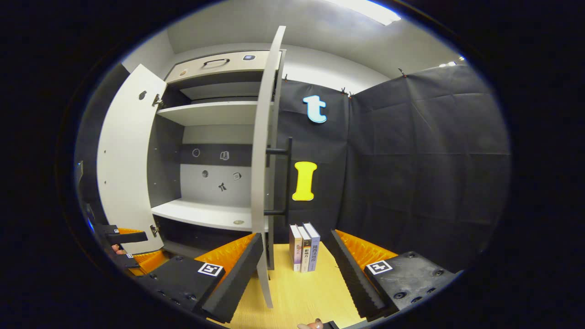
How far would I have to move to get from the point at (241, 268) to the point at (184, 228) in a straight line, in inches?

Best guess: 30.7 inches.

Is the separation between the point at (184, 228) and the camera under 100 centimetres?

Yes.

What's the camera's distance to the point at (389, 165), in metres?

The depth is 0.739 metres.

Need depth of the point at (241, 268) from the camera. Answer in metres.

It's roughly 0.076 metres from the lens.

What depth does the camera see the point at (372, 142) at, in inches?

It's about 34.2 inches away.

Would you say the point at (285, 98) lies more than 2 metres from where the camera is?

No.

